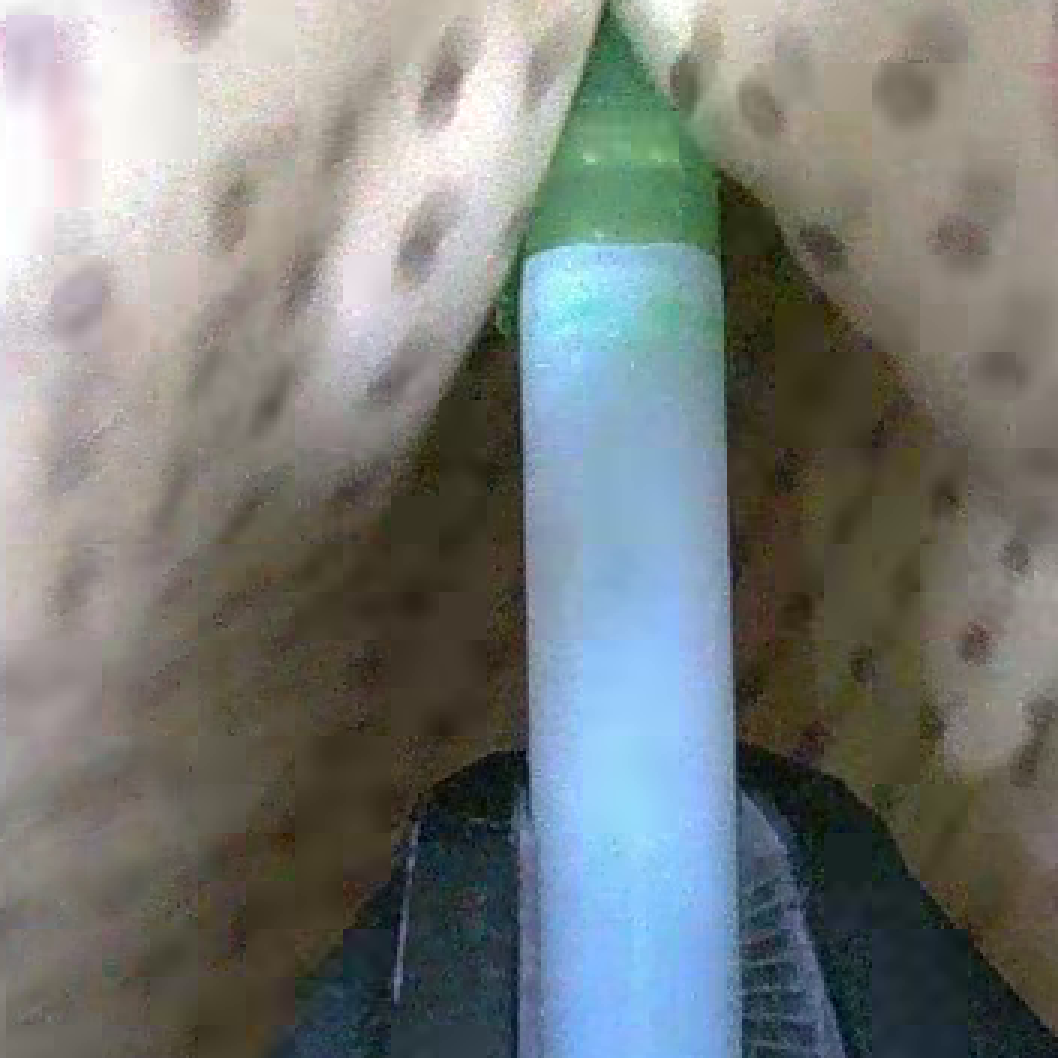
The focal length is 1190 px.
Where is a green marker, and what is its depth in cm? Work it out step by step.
Position in the image: (626, 776)
Edge pixels: (529, 708), (736, 702)
Apparent size = √((736 − 529)² + (708 − 702)²) = 207 px
Real size ≈ 1.4 cm
Distance from the camera = focal length × real size ÷ apparent size = 1190 × 1.4 ÷ 207 = 8.0 cm
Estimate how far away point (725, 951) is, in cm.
7.9
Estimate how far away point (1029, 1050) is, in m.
0.065
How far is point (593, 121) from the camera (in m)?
0.078
